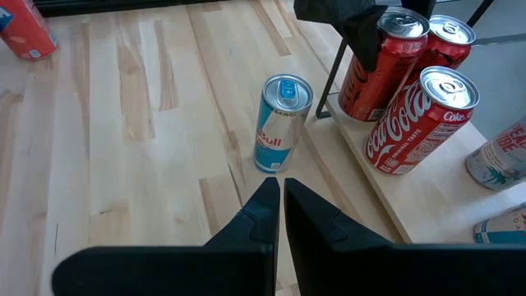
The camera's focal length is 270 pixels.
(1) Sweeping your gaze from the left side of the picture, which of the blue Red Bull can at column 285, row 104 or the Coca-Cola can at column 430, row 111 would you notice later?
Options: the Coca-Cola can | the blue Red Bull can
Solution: the Coca-Cola can
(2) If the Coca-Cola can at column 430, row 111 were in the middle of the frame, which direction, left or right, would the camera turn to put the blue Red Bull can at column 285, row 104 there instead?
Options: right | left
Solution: left
